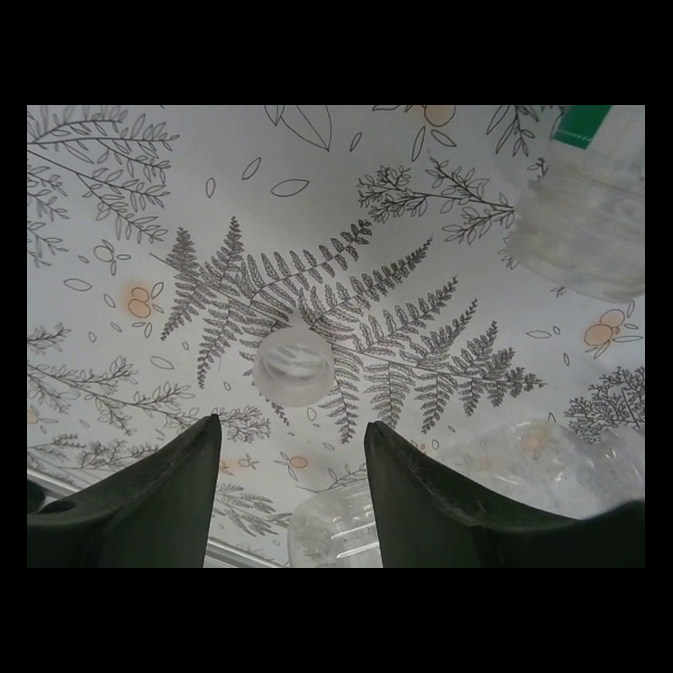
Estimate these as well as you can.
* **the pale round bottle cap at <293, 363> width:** 3 centimetres
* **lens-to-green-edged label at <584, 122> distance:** 10 centimetres
